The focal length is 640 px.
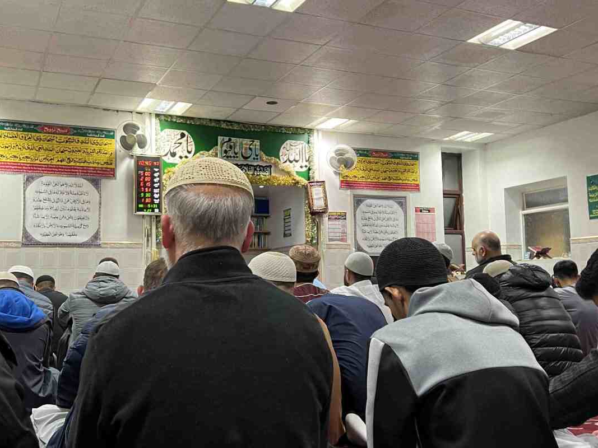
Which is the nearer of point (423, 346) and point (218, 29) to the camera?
point (423, 346)

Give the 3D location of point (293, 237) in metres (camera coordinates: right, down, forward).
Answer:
(-0.08, 0.21, 10.09)

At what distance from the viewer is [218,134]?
29.9ft

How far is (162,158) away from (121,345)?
772 centimetres

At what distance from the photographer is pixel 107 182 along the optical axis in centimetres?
846

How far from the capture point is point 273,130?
951 cm

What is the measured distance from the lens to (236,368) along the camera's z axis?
1.19m

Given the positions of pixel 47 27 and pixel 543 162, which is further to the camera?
pixel 543 162

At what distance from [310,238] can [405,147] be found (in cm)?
235

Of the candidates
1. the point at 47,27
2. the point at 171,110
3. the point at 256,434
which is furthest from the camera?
the point at 171,110

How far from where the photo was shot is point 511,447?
148 centimetres

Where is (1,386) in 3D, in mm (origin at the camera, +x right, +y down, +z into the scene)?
(-702, 384, 1512)

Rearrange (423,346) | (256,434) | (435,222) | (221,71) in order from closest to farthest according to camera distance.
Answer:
(256,434)
(423,346)
(221,71)
(435,222)

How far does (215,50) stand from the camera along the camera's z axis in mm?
6501

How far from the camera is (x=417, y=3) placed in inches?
217

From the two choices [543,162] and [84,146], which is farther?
[543,162]

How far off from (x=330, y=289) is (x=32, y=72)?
16.5 feet

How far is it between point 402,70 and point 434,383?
620cm

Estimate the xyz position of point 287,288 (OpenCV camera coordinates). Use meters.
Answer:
(-0.06, 0.34, 3.30)

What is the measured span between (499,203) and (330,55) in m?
5.31

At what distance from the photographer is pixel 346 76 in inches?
291

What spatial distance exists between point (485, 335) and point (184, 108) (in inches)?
292

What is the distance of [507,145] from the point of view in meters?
10.7
